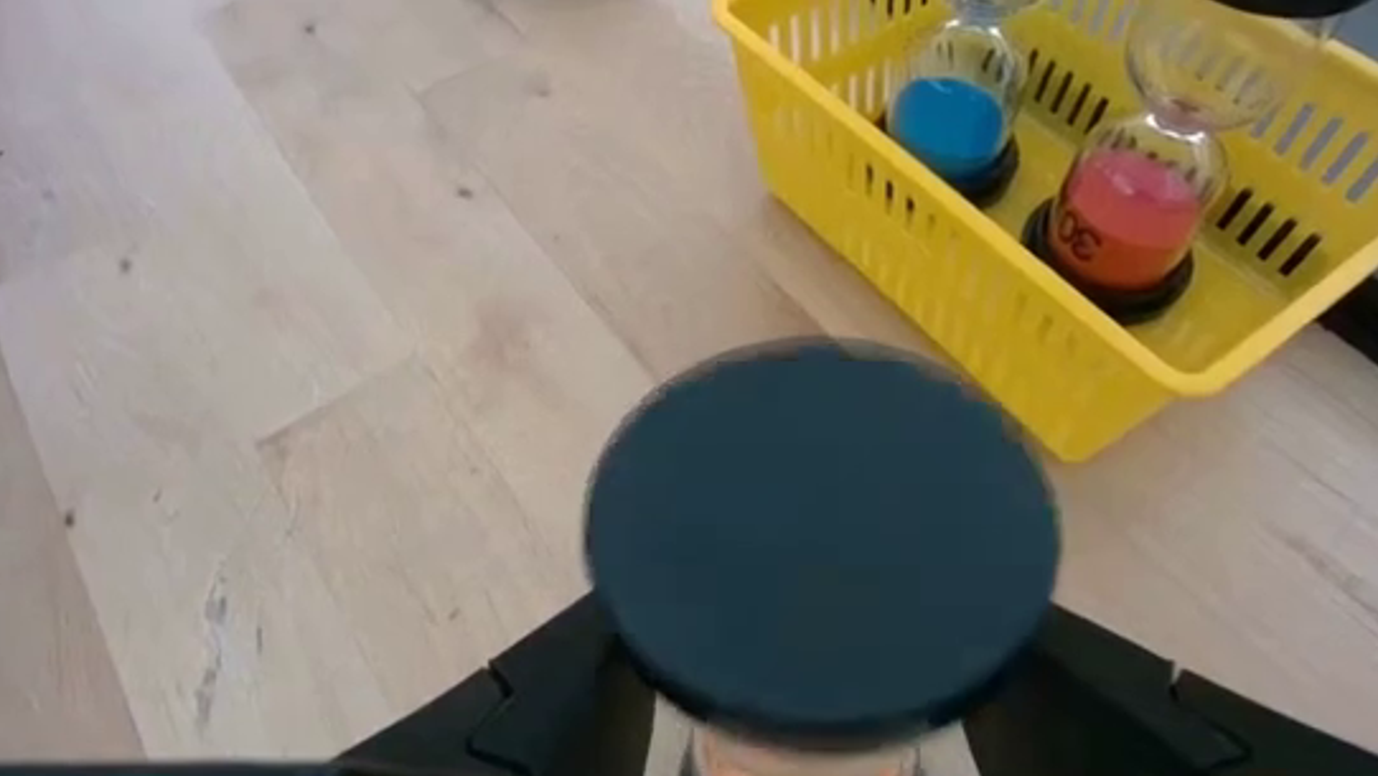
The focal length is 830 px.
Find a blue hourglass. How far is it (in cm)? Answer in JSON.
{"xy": [947, 118], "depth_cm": 22.6}
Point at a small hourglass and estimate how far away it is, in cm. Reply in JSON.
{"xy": [819, 535], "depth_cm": 7.4}
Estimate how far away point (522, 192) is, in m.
0.255
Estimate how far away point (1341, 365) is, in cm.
21.9
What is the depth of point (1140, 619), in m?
0.184
